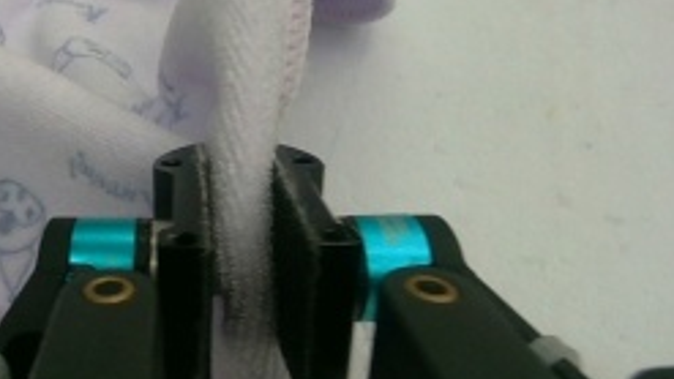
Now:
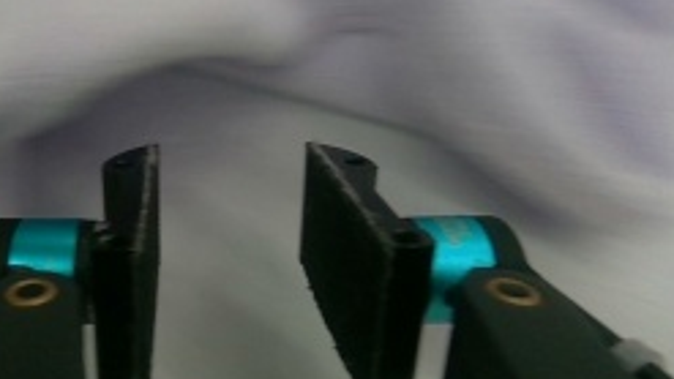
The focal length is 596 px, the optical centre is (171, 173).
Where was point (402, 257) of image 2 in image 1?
on the gripper
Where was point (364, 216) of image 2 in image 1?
on the gripper
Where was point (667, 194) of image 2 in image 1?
out of view
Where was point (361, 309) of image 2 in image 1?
on the gripper
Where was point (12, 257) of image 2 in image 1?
on the gripper
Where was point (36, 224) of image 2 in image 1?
on the gripper
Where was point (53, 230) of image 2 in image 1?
on the gripper
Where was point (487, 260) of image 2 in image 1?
on the gripper
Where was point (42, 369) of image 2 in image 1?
on the gripper
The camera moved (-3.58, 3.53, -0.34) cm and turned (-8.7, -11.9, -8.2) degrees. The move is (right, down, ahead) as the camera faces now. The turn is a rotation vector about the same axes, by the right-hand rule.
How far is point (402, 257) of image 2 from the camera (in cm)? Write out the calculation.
Match in image 1: it moves with the camera, so can't triangulate
Estimated depth ~ 7.2 cm
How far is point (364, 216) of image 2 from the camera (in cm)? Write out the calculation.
Match in image 1: it moves with the camera, so can't triangulate
Estimated depth ~ 7.9 cm
